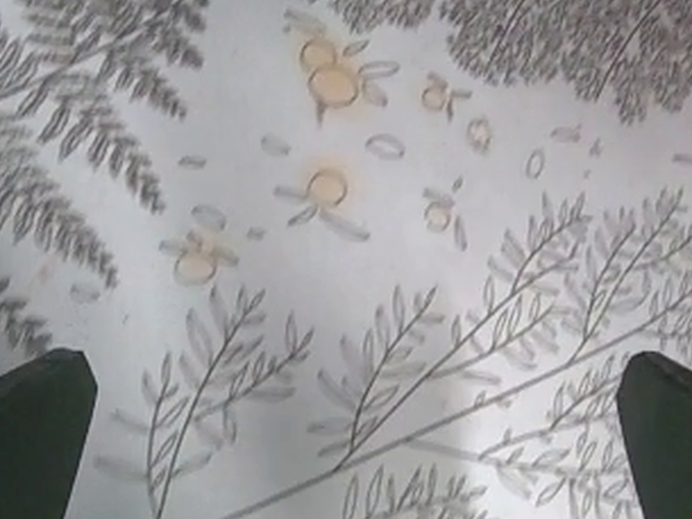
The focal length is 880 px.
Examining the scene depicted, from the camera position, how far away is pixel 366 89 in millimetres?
201

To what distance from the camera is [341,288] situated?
0.189 m

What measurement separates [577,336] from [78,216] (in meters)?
0.115

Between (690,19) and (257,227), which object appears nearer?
(257,227)

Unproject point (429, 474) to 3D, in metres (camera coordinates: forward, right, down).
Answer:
(0.188, 0.018, 0.046)

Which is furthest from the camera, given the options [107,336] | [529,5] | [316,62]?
[529,5]

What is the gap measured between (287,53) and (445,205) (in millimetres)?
49

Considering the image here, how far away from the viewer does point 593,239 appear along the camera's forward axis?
213mm

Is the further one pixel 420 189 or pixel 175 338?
pixel 420 189

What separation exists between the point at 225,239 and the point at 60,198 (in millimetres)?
33

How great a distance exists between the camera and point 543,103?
0.216 metres

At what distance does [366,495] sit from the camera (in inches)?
7.18

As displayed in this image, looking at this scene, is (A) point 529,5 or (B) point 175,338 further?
(A) point 529,5

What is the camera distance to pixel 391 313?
192 mm

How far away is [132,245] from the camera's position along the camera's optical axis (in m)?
0.177

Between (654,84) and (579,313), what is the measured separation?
0.221 feet

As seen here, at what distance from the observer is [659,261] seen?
21.7cm

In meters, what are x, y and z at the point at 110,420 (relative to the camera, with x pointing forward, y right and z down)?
(0.169, -0.045, 0.031)

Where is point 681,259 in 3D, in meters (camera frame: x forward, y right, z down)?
(0.220, 0.085, 0.000)

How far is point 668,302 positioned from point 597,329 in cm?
2.2

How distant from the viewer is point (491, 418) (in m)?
0.195

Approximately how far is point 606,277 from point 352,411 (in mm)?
73

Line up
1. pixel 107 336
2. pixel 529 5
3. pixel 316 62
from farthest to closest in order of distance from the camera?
pixel 529 5 → pixel 316 62 → pixel 107 336
